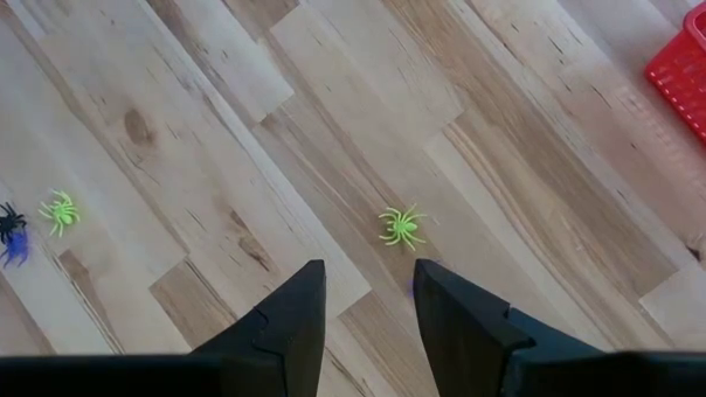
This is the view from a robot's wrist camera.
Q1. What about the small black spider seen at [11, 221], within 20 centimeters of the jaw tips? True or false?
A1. false

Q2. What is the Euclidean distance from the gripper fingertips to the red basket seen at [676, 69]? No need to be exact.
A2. about 25 centimeters

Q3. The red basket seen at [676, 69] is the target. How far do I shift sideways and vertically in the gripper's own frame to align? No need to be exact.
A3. right 20 centimeters; up 6 centimeters

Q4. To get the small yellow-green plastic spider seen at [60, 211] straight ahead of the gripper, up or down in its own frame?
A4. down

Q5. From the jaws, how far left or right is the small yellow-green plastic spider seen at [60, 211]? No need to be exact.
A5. left 22 centimeters

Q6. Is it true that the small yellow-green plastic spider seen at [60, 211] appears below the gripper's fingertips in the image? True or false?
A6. false

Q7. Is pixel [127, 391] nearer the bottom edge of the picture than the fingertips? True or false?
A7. true

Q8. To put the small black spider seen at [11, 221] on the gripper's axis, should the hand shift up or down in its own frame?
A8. down

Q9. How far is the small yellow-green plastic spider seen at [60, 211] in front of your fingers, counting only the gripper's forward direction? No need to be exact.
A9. about 17 centimeters

